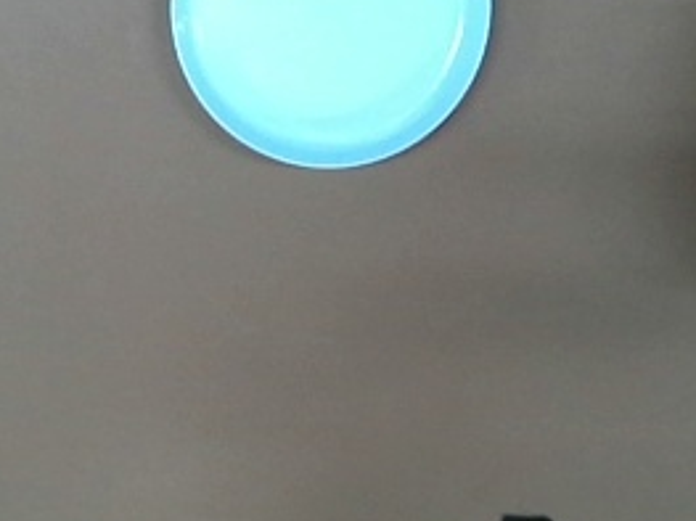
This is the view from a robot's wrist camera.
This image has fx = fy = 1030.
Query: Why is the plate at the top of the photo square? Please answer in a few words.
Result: It is round, not square.
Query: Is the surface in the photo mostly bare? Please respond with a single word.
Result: Yes
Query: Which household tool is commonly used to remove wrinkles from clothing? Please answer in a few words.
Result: A clothes iron.
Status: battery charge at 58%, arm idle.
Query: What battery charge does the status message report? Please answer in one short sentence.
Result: The reported battery charge is 58%.
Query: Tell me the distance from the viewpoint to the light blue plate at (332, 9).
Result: 599 millimetres
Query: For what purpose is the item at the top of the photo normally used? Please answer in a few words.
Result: Serving or holding food.
